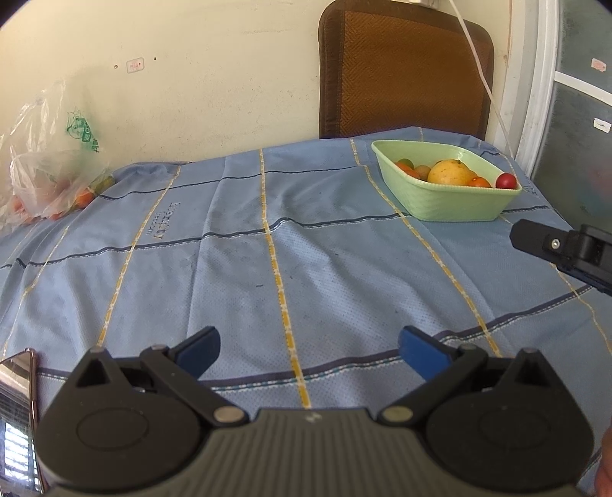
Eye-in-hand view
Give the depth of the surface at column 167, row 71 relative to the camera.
approximately 349mm
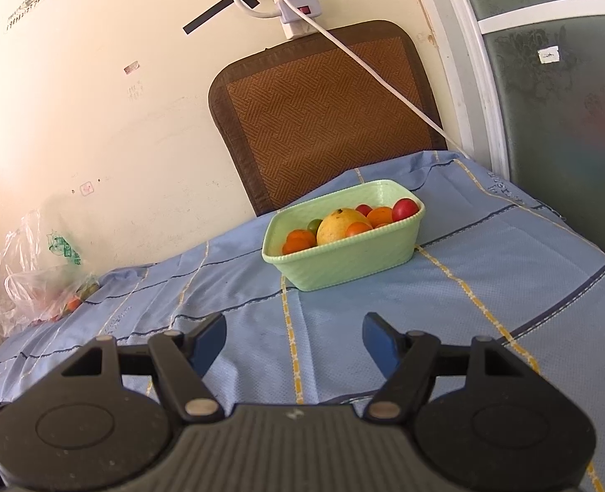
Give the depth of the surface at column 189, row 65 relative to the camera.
approximately 448mm
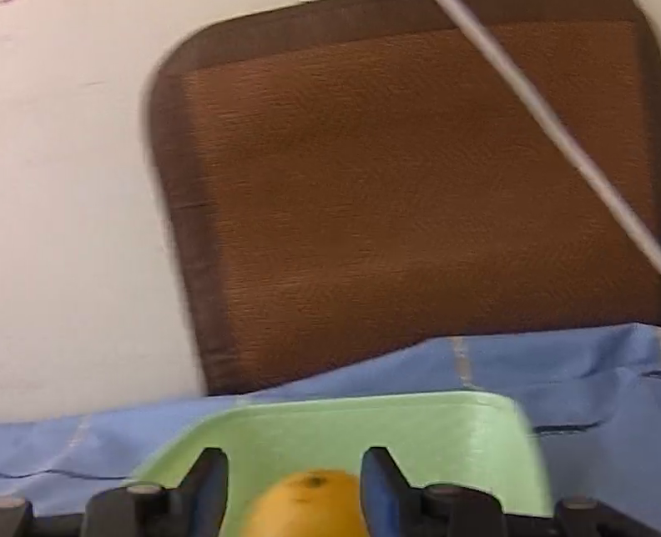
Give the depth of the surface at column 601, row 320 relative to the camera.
approximately 426mm
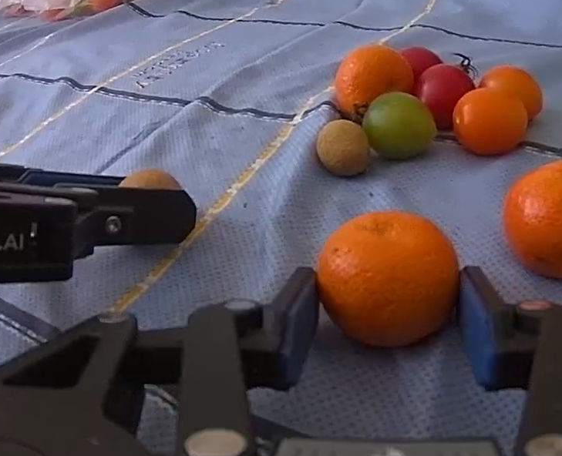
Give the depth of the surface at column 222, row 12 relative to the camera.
approximately 492mm
